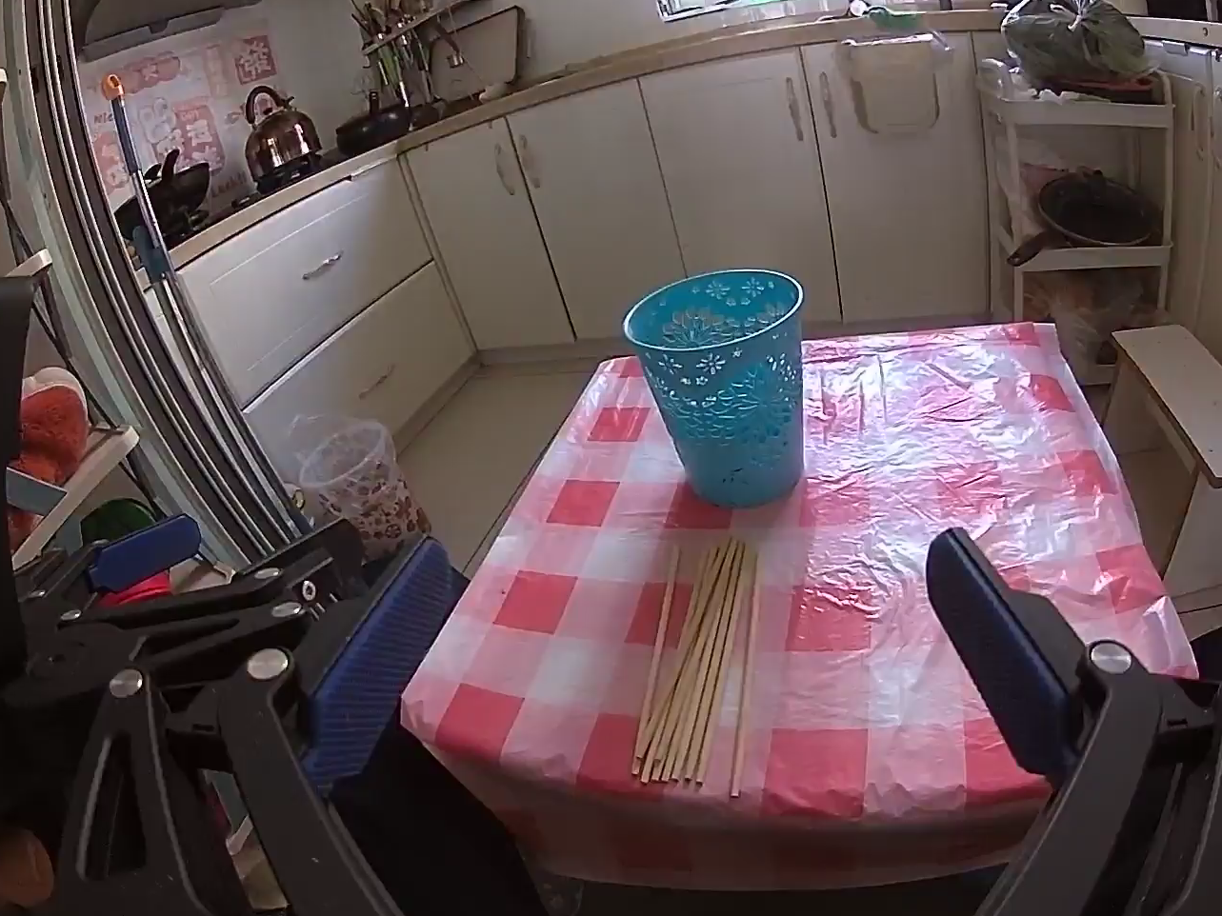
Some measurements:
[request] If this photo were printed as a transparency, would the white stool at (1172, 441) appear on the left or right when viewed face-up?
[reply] Right
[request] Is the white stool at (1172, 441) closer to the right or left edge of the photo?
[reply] Right
